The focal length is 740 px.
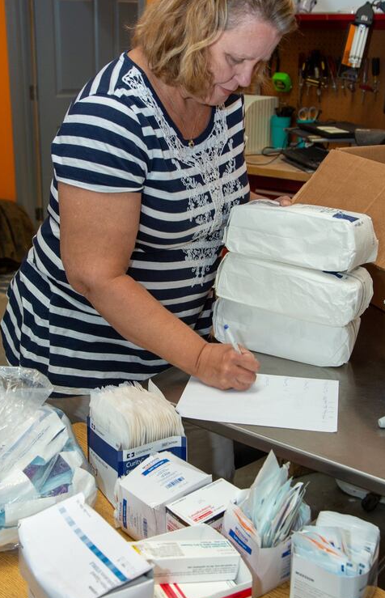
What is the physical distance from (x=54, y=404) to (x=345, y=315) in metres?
0.58

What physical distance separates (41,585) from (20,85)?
4461 mm

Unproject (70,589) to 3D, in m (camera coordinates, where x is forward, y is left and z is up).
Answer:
(0.75, 0.12, -0.30)

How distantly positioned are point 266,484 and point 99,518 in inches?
8.4

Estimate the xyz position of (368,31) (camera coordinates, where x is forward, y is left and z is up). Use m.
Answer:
(2.99, -0.71, 1.07)

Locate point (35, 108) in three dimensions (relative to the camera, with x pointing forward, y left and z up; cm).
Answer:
(488, 102, 124)

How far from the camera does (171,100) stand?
1346 mm

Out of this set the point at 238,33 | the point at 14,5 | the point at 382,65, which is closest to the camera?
the point at 238,33

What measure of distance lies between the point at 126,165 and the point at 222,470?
633 millimetres

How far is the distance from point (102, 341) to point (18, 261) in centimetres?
335

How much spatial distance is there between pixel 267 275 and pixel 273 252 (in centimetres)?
5

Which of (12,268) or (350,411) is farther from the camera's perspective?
(12,268)

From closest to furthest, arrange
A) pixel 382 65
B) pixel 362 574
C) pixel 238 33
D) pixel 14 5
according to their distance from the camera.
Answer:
pixel 362 574, pixel 238 33, pixel 382 65, pixel 14 5

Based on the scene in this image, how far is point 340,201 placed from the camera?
1.62 meters

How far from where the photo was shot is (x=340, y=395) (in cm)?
132

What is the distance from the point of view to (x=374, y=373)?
4.63 ft

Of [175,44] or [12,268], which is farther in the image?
[12,268]

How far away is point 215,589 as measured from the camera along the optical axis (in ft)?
2.75

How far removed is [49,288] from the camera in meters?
1.47

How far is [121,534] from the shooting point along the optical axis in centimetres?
105

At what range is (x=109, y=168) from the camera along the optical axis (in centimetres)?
124

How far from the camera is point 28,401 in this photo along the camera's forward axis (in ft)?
3.74
